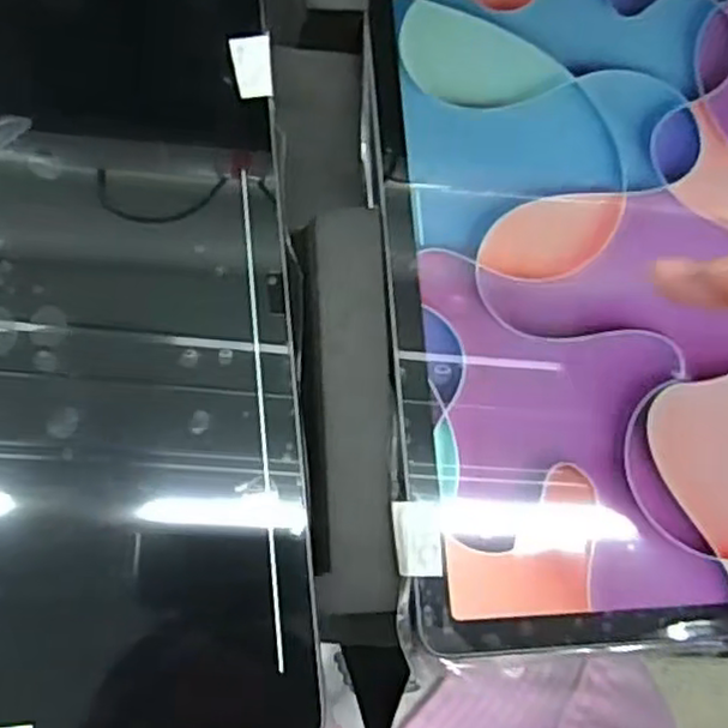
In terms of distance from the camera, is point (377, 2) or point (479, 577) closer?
point (479, 577)

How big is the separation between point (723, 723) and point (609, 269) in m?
1.184

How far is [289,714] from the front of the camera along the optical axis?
206mm

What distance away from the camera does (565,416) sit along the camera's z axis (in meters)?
0.246

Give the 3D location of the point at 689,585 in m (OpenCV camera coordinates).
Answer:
(0.091, 0.064, 0.243)

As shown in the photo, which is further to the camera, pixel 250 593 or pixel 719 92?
pixel 719 92

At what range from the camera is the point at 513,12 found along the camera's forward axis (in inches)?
10.81

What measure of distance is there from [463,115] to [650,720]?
1.117 feet

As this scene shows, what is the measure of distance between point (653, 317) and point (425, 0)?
12.4cm

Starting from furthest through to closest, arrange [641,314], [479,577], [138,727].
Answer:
[641,314] > [479,577] > [138,727]

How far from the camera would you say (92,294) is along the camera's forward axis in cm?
21.9

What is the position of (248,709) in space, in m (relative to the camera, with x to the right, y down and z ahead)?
(-0.030, 0.090, 0.205)

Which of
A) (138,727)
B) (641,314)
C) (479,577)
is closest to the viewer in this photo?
(138,727)

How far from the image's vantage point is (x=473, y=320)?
0.808 ft

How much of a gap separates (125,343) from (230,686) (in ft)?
0.316

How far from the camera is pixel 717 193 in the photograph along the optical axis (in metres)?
0.274

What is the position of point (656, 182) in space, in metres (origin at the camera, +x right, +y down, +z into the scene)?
(0.091, -0.057, 0.271)

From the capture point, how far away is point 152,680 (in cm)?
20.1

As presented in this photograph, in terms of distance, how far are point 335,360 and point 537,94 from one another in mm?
112

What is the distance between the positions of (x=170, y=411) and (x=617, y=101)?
0.175 m

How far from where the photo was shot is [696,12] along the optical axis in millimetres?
288

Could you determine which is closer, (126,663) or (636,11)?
(126,663)

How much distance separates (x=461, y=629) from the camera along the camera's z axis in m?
0.224
